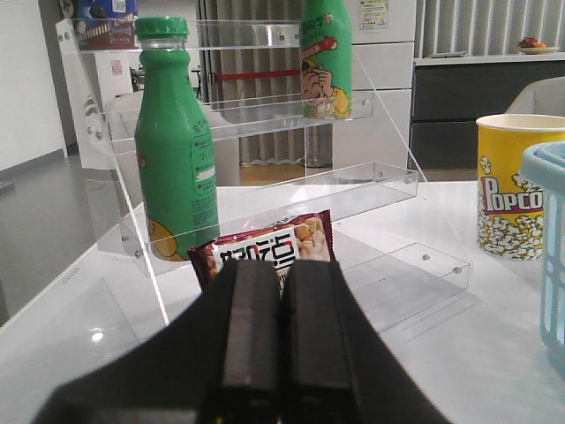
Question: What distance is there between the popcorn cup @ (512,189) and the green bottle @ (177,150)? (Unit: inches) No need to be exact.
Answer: 16 inches or so.

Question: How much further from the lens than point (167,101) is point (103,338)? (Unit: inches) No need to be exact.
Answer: 4 inches farther.

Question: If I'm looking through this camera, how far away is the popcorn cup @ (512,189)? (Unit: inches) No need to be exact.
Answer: Estimated at 21 inches.

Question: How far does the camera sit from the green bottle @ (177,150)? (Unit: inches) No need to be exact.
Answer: Close to 14 inches.

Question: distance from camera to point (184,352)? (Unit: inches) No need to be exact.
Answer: Close to 3 inches.

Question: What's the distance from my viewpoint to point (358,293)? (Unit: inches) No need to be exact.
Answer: About 20 inches.

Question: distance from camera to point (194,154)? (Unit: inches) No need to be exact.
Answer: Around 14 inches.

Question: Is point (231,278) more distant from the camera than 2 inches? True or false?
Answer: true

